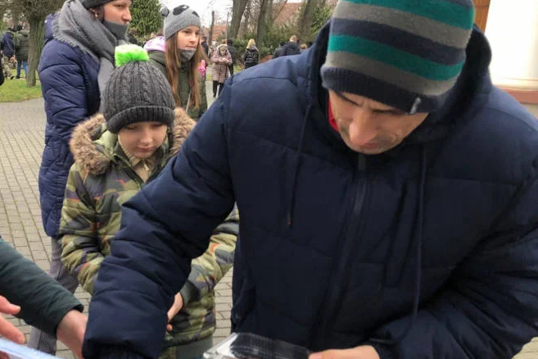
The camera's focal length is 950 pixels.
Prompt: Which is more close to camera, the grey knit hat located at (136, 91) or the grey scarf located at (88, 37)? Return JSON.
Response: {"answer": "grey knit hat"}

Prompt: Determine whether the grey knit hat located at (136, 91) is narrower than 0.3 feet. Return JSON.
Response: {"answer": false}

